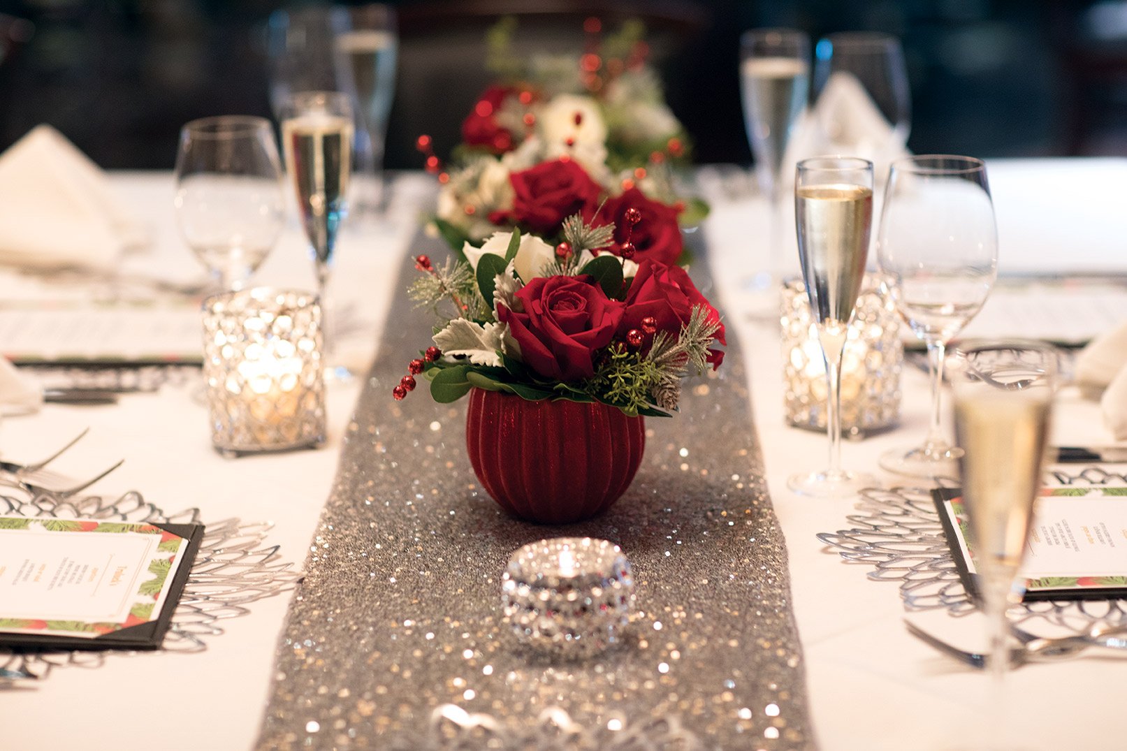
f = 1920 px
- The folded white napkin at [844, 128] to the beaded silver votive at [264, 370], how far?
- 0.87m
- How far off is the beaded silver votive at [264, 370] from whoever took this picture?
- 1.37m
- How wide is the folded white napkin at [844, 128] where the fingers would close on it?
- 0.11m
- Pick the larger object: the champagne flute at [1001, 471] or the red ceramic vase at [551, 455].
- The champagne flute
- Is the beaded silver votive at [264, 370]'s width under 0.06m?
- No
